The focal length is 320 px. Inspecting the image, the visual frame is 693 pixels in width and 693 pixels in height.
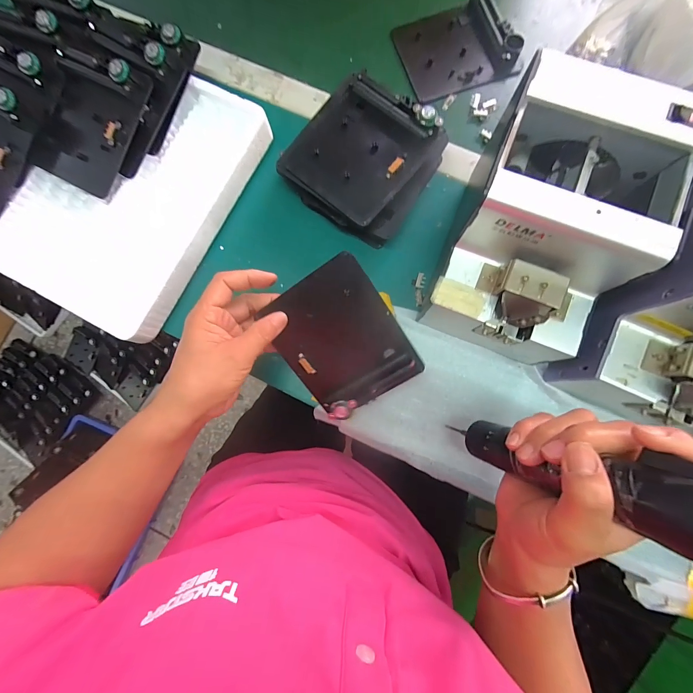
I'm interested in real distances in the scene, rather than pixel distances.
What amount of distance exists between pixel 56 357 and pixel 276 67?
3.897ft

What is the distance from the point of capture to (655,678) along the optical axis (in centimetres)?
65.4

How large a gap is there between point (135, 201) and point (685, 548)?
51.5 centimetres

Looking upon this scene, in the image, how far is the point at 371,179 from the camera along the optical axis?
0.32 meters

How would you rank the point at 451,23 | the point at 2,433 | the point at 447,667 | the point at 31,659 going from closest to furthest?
the point at 31,659
the point at 447,667
the point at 451,23
the point at 2,433

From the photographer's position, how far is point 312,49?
40.4 cm

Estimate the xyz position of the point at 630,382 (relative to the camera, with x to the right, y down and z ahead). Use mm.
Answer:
(222, 28, 253)

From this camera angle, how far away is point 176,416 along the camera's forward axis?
0.848 feet

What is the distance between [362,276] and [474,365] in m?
0.15

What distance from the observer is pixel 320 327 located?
302 mm

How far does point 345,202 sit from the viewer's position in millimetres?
319

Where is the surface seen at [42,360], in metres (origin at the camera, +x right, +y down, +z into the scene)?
(-1.013, 0.045, 1.076)

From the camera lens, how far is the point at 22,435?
3.443 feet

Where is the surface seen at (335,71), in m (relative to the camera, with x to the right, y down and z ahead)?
(-0.013, -0.339, 0.398)

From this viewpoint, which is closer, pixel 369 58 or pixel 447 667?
pixel 447 667

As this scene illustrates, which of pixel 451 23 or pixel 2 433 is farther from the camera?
pixel 2 433

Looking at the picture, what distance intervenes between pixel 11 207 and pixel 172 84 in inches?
8.86

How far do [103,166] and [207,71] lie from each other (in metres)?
0.17

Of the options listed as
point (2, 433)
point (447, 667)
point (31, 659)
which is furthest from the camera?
point (2, 433)

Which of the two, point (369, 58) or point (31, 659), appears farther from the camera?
point (369, 58)

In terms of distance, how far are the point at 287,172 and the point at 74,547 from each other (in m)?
0.38

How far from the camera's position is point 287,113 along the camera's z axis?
1.266 feet

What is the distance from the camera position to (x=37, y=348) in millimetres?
1091
